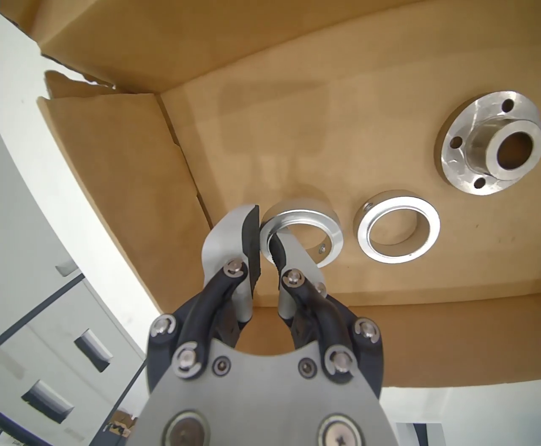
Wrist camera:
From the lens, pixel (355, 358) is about 6.1 centimeters away.
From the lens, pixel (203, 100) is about 13.0 centimeters away.
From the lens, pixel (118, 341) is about 52.9 centimeters away.
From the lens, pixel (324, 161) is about 13.1 centimeters away.
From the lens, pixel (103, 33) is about 7.5 centimeters away.
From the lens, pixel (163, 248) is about 13.1 centimeters away.
